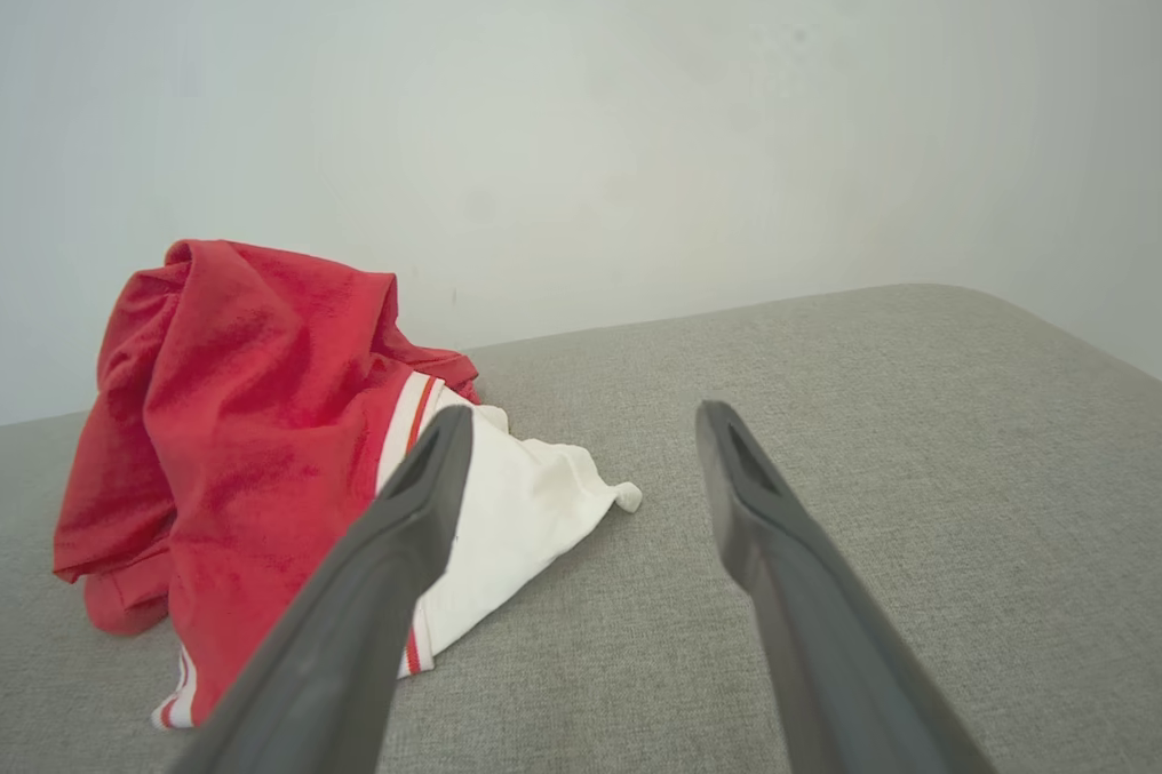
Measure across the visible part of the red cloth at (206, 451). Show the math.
True size ~ 19.7 cm
Endpoints: (84, 594), (362, 272)
Size in the image = sqrt((362 - 84)**2 + (594 - 272)**2) = 425 px
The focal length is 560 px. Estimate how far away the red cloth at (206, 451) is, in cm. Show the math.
Depth = focal length * true size / size in the image = 560 * 19.7 / 425 = 26.0 cm
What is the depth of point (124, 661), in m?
0.23
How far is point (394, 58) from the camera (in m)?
0.52
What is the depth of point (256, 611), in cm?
21.0
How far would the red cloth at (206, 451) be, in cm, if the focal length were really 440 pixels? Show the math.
Depth = focal length * true size / size in the image = 440 * 19.7 / 425 = 20.4 cm
